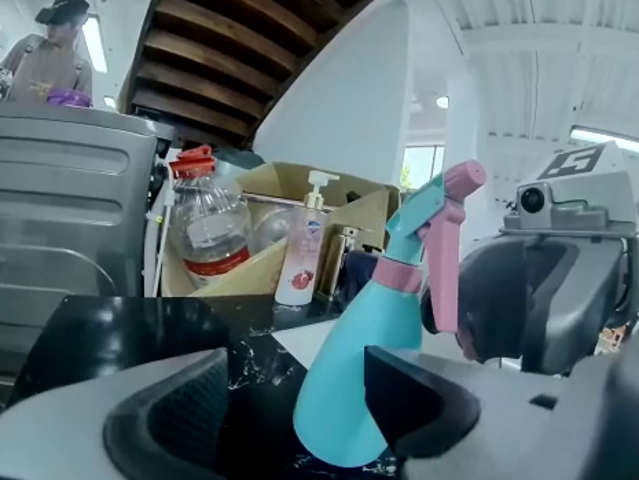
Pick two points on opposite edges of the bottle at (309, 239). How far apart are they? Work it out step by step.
Actual size ≈ 6.3 cm
Endpoints: (288, 235), (322, 242)
Size in the image = √((322 - 288)² + (242 - 235)²) = 35 px
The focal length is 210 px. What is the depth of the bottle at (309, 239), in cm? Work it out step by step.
Distance from the camera = focal length · actual size / size in the image = 210 · 6.3 / 35 = 37.8 cm
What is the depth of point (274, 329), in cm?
28.7
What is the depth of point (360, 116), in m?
1.09
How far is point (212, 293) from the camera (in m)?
0.34
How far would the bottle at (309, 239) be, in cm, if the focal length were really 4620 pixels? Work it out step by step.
Distance from the camera = focal length · actual size / size in the image = 4620 · 6.3 / 35 = 831.6 cm
